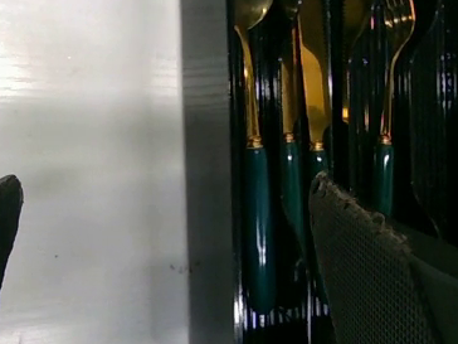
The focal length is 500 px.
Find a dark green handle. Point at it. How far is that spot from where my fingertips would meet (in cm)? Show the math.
Where the fingertips would meet: at (162, 184), depth ≈ 14.9 cm
Dark green handle: at (259, 237), depth ≈ 23.3 cm
Ahead = object depth - fingertip depth = 23.3 - 14.9 = 8.4 cm
Right of the fingertips ≈ 4.3 cm
Down from the fingertips ≈ 3.4 cm
Total distance = √(ahead² + right² + down²) = √(8.4² + 4.3² + 3.4²) = 10.0 cm
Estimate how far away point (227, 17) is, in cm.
19.1
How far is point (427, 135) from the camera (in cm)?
28.9
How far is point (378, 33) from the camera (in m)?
0.268
